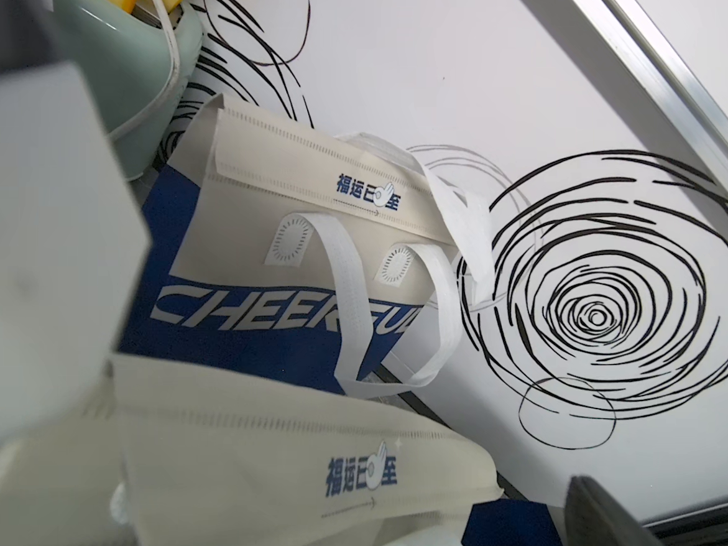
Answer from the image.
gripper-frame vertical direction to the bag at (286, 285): Down.
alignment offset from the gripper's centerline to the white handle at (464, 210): Right 3.3 cm, up 0.2 cm.
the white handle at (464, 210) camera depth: 24.7 cm.
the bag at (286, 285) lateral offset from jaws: Left 7.4 cm.
